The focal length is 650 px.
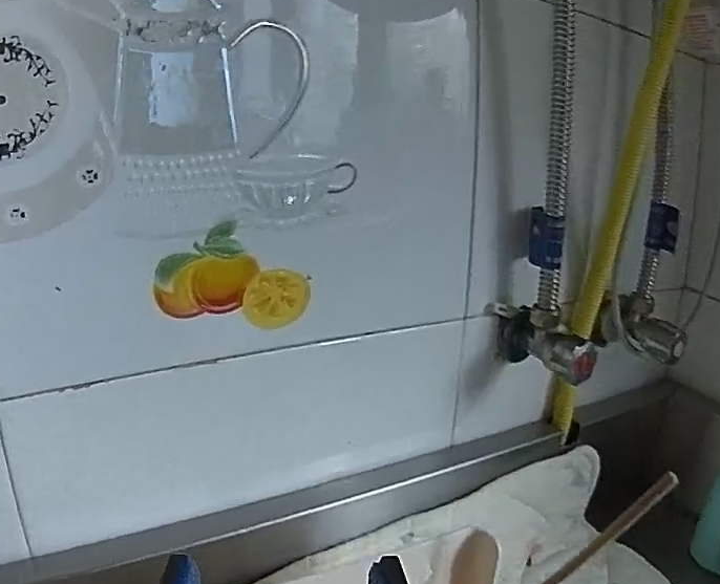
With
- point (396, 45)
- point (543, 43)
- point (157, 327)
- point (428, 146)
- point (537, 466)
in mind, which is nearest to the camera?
point (157, 327)

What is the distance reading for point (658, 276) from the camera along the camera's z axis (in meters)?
0.619

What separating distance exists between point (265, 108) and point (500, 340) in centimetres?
26.3

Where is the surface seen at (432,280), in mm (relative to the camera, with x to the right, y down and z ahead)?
(52, -9, 461)

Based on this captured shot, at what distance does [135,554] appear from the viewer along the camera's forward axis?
1.181 ft

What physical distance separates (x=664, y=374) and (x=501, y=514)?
0.297 metres

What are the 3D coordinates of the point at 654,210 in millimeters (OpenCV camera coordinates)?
(257, -80, 525)

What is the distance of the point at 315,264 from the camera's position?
40.6cm

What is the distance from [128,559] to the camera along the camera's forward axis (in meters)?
0.355

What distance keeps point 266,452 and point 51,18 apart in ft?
0.986

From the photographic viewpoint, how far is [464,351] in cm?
49.4

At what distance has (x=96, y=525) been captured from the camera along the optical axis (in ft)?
1.187

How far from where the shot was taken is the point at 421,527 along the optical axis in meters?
0.463

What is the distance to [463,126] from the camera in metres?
0.442

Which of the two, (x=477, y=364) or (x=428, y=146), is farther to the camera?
(x=477, y=364)

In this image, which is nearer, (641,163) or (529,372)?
(641,163)

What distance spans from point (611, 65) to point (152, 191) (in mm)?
401

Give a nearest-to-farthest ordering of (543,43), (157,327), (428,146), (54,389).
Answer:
1. (54,389)
2. (157,327)
3. (428,146)
4. (543,43)

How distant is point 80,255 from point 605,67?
44.1cm

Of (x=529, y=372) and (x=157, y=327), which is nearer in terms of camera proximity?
(x=157, y=327)

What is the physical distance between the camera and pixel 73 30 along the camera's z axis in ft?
0.965

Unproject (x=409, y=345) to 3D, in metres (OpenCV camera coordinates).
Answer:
(0.036, 0.038, 0.462)

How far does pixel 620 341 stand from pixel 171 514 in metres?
0.407
